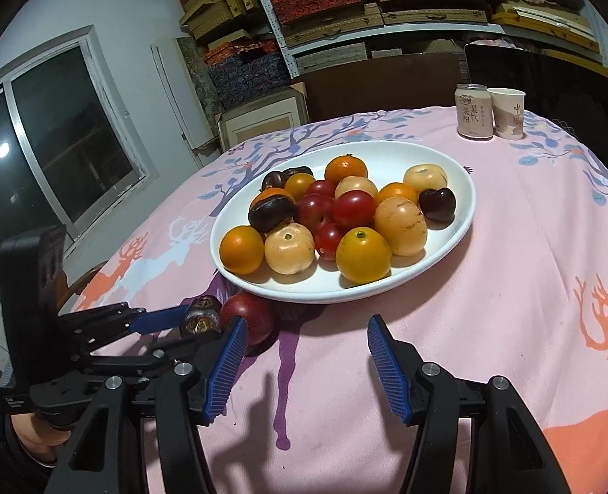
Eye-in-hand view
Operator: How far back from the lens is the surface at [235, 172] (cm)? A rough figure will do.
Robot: It's about 49 cm away.
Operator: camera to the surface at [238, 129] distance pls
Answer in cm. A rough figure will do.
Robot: Around 143 cm.
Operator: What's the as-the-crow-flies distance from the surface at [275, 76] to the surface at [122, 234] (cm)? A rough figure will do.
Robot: It's about 125 cm.
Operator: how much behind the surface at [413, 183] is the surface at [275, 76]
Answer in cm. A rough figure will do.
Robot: 107 cm more distance.
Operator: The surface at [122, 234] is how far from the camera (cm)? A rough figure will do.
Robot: Approximately 110 cm.
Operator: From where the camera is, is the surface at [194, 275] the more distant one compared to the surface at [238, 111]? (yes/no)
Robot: no
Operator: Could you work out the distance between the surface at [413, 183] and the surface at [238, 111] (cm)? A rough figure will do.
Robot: 153 cm
